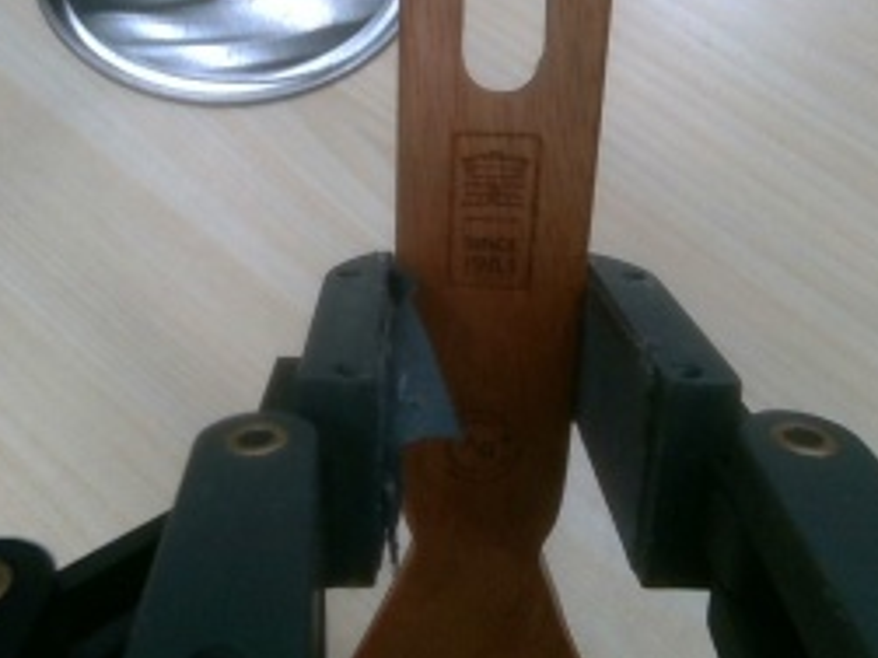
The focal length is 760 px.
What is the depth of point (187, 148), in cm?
25.6
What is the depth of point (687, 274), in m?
0.251
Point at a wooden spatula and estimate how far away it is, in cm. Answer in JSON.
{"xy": [498, 148], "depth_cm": 8.7}
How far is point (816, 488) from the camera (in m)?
0.062
